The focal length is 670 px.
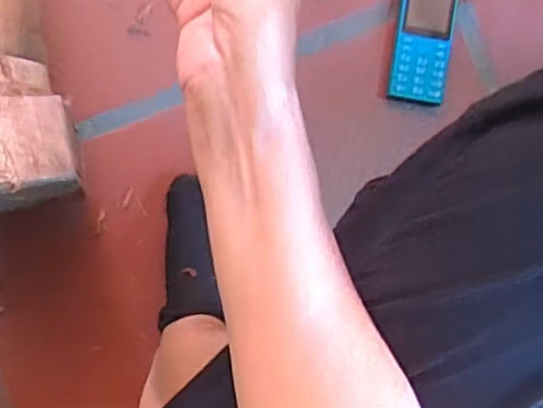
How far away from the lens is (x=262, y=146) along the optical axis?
0.990ft

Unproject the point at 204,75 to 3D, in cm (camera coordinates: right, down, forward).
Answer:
(-3.2, -5.9, 30.8)

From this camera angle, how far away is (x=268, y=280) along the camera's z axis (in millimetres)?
298

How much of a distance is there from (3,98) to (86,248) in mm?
269

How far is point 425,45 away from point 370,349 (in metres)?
0.40

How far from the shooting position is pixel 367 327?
0.30m

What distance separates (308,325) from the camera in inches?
11.52

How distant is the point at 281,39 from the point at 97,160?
311 millimetres

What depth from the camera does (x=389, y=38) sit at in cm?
63.2

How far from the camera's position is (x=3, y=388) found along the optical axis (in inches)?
21.65

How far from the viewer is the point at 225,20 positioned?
0.998 feet

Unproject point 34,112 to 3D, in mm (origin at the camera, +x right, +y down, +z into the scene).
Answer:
(-120, -46, 328)

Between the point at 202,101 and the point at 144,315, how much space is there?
0.991 feet

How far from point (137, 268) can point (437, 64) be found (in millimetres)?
325

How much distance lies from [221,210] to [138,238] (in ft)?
0.92

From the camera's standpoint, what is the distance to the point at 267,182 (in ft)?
0.99

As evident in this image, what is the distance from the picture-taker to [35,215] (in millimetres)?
563

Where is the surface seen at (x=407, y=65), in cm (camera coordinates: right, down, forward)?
(11.9, -12.3, 62.8)
